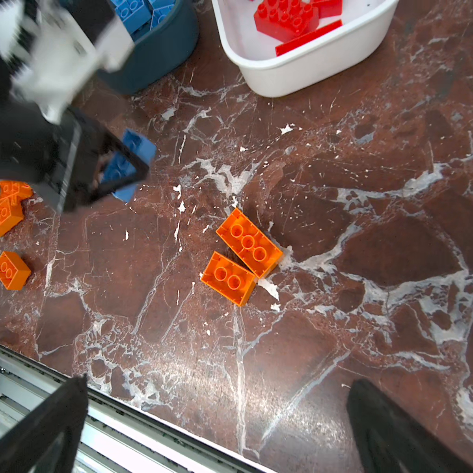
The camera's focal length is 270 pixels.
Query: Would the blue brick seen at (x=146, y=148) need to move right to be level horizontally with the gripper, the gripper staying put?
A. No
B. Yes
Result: B
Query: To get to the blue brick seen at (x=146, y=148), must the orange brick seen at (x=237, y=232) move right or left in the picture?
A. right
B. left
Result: B
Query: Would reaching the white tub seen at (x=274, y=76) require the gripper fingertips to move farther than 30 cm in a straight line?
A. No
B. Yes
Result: A
